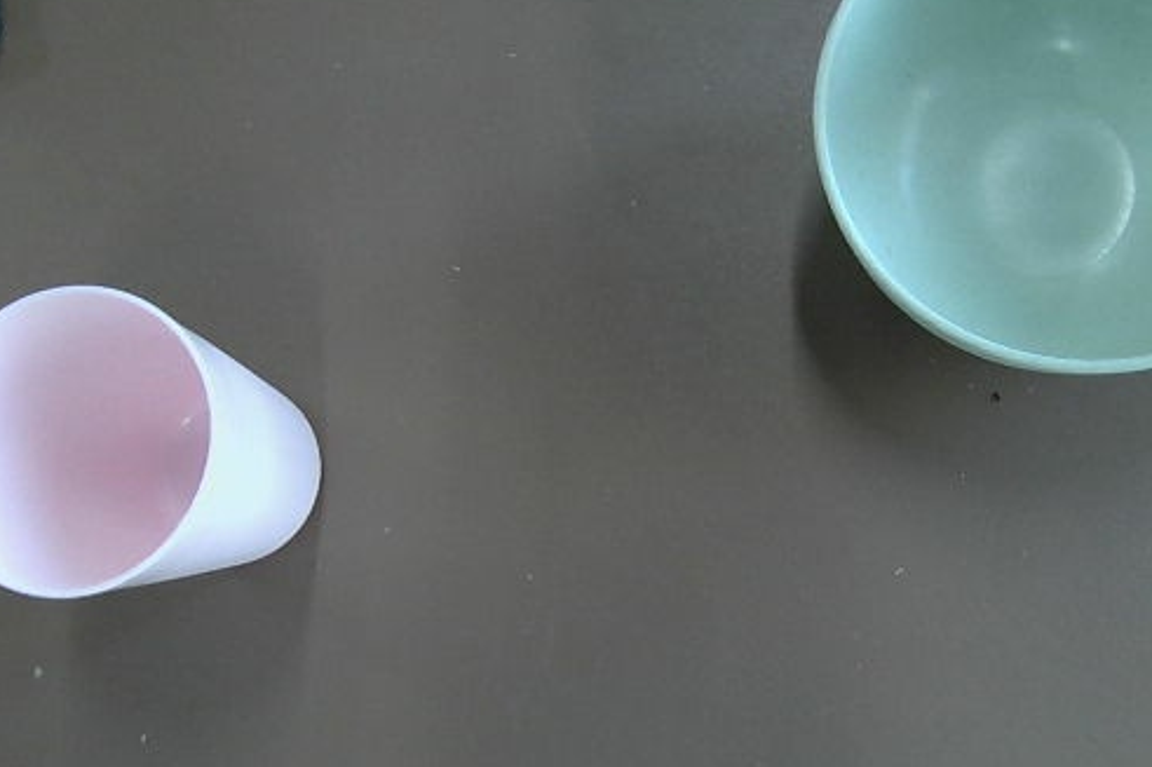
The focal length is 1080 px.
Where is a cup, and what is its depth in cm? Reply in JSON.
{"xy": [106, 453], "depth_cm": 32.2}
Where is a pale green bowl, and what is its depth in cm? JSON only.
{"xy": [1096, 118], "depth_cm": 31.6}
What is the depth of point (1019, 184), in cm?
31.7
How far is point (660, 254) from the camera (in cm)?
33.4
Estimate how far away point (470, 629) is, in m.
0.329
